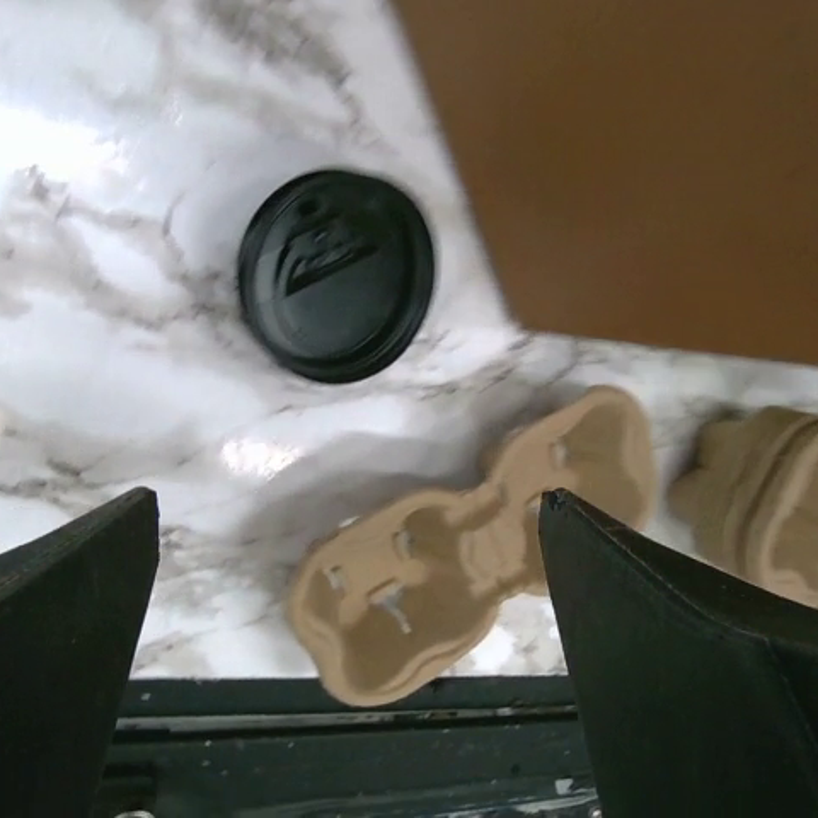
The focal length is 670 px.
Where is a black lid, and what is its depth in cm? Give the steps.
Position in the image: (336, 251)
Opposite edges: (336, 171), (336, 382)
Size in pixels = 382 − 171 = 211 px
True size ≈ 9.1 cm
Depth = focal length × true size / size in pixels = 670 × 9.1 / 211 = 28.9 cm
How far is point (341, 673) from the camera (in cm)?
31.8
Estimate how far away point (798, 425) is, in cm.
37.0
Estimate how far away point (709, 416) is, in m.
0.441
